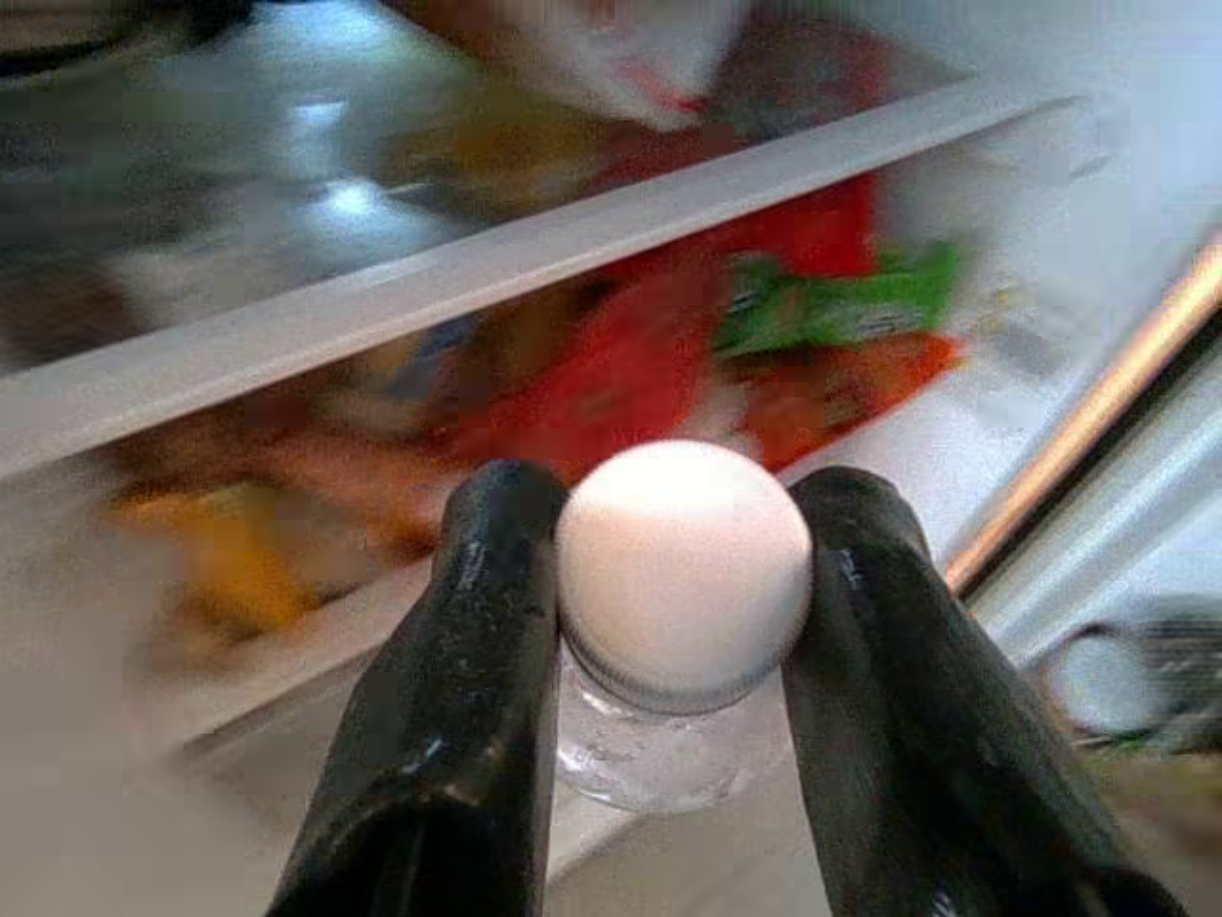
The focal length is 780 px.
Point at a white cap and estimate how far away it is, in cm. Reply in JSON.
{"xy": [684, 549], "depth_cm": 8.2}
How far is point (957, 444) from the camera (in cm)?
60.3
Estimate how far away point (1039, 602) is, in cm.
62.0
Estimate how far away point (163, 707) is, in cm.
34.6
